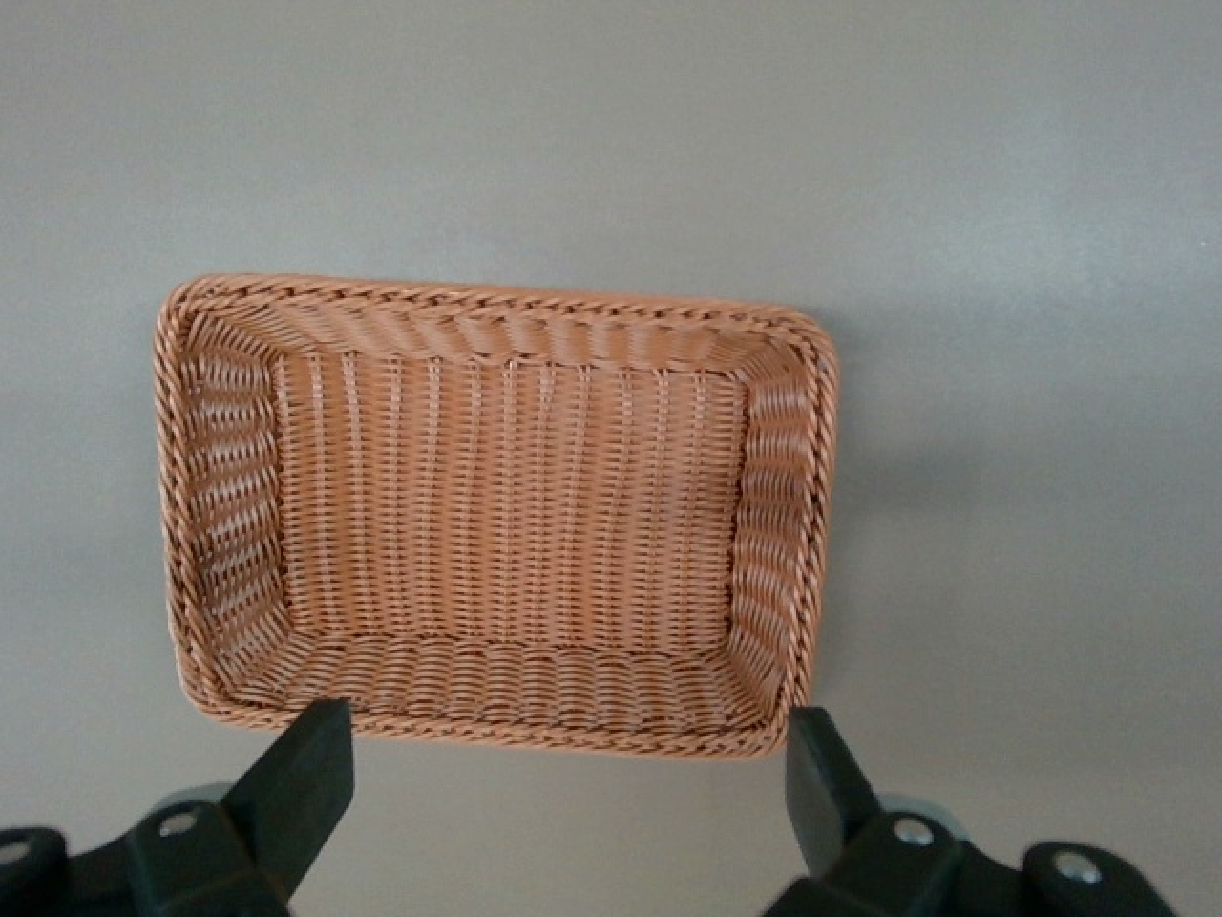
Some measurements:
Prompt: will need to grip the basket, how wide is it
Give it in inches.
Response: approx. 9.5in

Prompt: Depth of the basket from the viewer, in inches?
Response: approx. 17.3in

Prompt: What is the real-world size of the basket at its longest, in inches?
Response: approx. 13.6in

